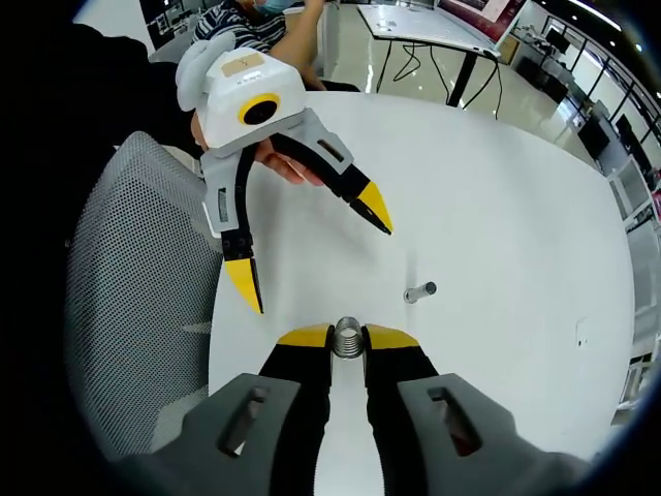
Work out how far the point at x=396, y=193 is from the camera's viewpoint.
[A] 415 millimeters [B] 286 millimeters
B
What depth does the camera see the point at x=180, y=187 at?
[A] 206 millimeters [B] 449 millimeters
A
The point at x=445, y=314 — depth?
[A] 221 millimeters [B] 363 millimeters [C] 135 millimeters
A
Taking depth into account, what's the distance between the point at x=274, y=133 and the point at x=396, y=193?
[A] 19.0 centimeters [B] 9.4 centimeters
A
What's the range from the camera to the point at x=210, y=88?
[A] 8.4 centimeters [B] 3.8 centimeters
A
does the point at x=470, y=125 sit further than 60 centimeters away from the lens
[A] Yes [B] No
B
